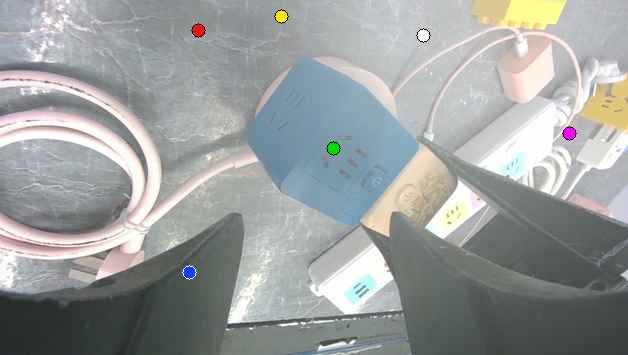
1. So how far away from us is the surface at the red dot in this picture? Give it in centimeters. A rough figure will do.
17
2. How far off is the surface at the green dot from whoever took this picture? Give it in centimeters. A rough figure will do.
14
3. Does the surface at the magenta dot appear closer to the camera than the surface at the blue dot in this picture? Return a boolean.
false
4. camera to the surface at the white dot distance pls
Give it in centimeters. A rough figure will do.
24
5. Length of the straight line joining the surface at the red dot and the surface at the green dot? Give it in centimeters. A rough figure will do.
10
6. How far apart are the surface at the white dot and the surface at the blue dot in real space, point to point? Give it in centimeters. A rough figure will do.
23
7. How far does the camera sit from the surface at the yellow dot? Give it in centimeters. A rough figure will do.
19
